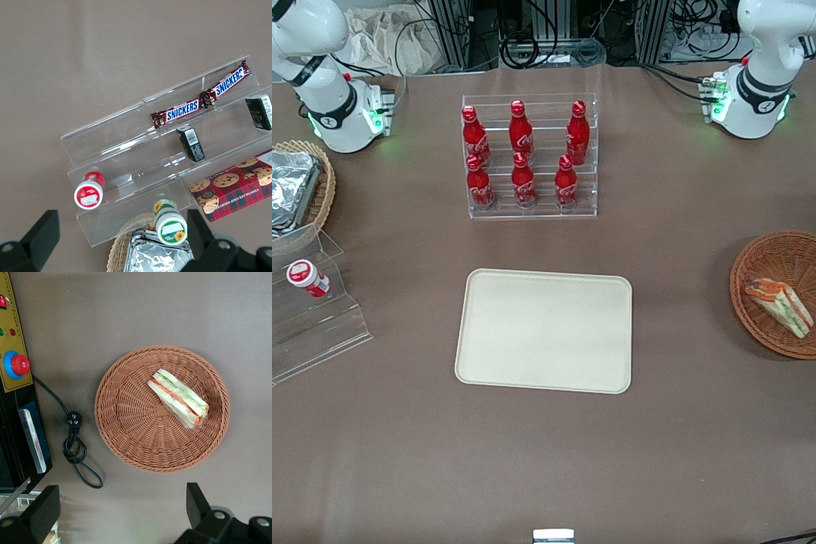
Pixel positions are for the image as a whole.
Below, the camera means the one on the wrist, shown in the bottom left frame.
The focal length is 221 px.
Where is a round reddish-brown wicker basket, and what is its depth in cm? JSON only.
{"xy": [130, 425], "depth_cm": 53.5}
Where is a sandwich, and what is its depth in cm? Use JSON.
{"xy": [178, 398], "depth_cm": 42.5}
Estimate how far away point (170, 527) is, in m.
0.64
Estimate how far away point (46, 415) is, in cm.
55.2
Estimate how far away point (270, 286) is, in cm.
44.1
